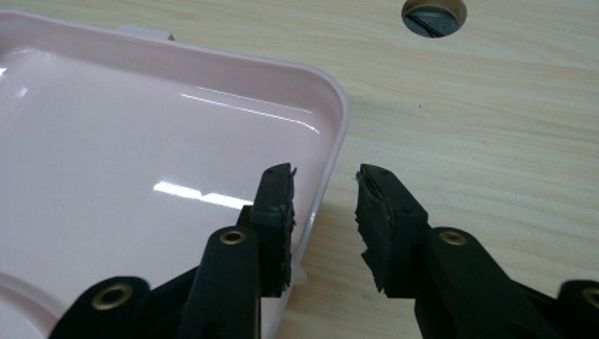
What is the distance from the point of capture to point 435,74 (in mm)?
229

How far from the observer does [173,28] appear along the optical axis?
0.283m

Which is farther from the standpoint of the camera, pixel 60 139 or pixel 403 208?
pixel 60 139

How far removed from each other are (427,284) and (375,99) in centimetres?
18.3

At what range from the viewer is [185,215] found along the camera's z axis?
18.1 centimetres

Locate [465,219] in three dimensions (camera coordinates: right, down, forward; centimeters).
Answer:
(10.6, 3.2, 19.4)

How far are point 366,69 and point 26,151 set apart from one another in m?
0.249

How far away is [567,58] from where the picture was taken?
21.7 cm

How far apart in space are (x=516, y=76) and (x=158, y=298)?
26.0 cm

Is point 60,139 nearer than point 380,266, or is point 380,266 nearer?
point 380,266

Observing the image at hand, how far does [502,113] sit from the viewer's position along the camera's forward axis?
212 mm

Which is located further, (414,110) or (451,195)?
(414,110)

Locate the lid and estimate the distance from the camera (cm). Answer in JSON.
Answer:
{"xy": [127, 141], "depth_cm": 20.0}

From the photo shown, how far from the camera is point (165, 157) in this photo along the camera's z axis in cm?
19.4

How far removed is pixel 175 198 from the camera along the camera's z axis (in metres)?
0.185

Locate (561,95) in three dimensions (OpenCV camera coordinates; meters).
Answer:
(0.182, -0.052, 0.210)

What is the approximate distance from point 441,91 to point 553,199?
0.328ft

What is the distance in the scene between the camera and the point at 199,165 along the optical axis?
0.190 meters
